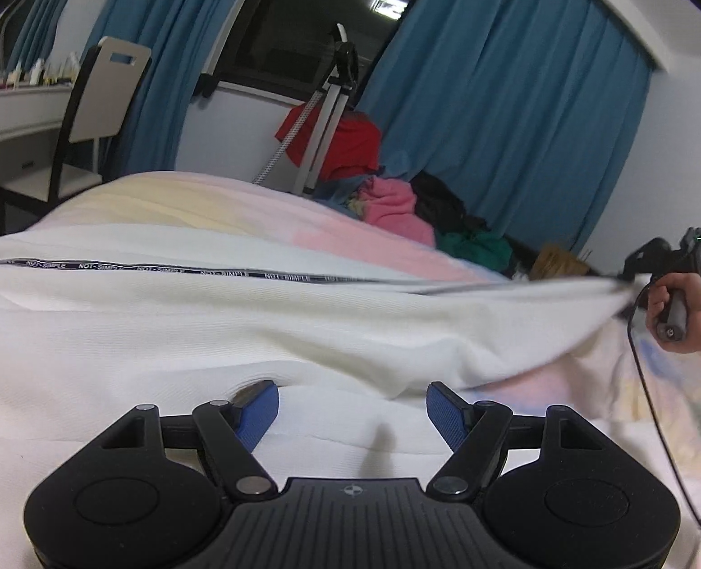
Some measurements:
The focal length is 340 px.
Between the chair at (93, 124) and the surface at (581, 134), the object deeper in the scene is the surface at (581, 134).
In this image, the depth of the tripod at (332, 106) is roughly 107 cm.
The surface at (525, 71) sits 138 cm from the camera.
